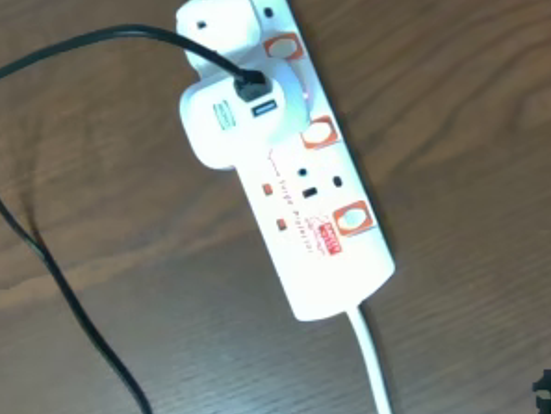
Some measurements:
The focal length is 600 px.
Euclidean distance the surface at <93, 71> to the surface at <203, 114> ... 11.1 cm
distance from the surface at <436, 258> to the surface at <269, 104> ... 14.1 cm
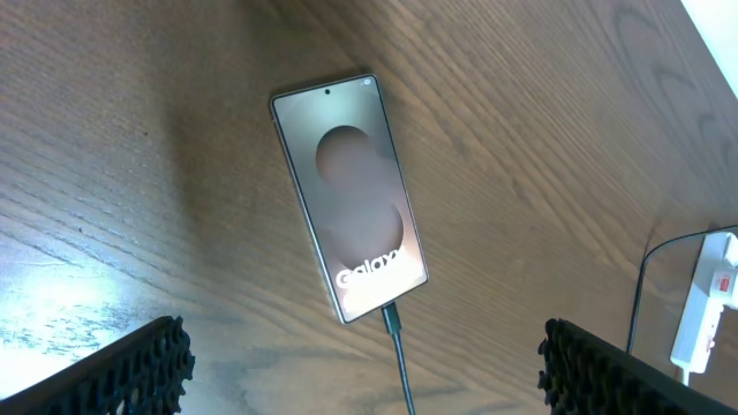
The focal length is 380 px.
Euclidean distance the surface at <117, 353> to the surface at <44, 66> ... 18.7 cm
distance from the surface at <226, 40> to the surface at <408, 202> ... 16.0 cm
